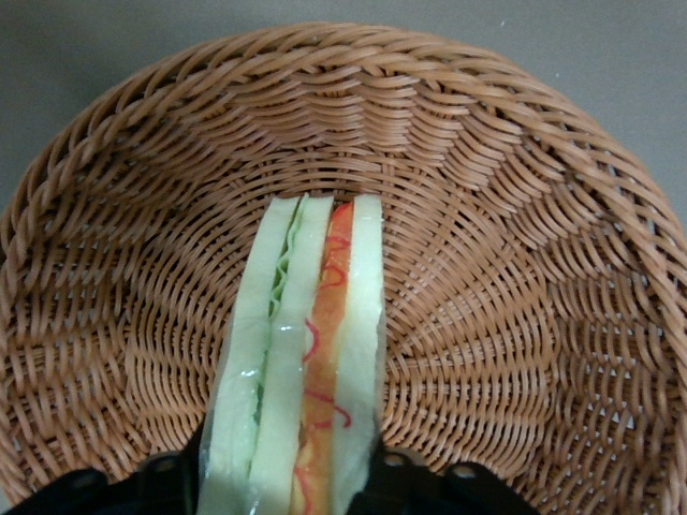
| measured distance the sandwich near (306, 366) to the basket weave near (515, 269) | 11 centimetres. |
| far object the spot at (395, 30) vs the basket weave near (515, 269) | The basket weave near (515, 269). |
| the sandwich near (306, 366) z-depth | 13 centimetres. |
| lens-to-spot at (58, 279) distance | 18 centimetres. |
| the spot at (530, 282) distance from viewpoint | 19 centimetres. |
| estimated 3D distance, the spot at (530, 282) to the spot at (272, 172) | 13 centimetres. |
| nearer item, the spot at (258, 353) vs the spot at (192, 28) | The spot at (258, 353). |
| the spot at (300, 74) depth | 14 centimetres. |
